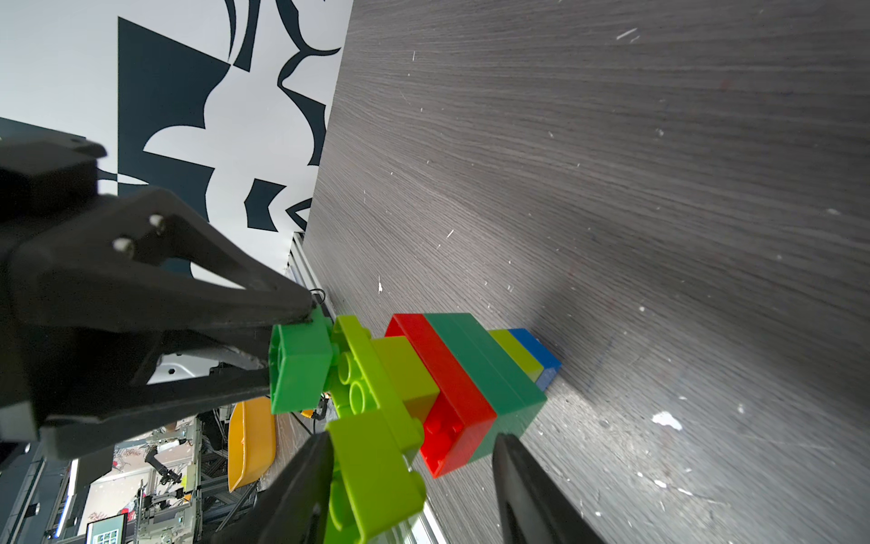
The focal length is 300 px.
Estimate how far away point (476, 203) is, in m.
0.25
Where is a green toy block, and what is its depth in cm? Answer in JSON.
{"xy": [415, 386], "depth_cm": 11.9}
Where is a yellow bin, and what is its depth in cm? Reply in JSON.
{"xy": [252, 422], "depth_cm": 64.0}
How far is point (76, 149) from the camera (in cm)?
10.9
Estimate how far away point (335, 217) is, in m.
0.50
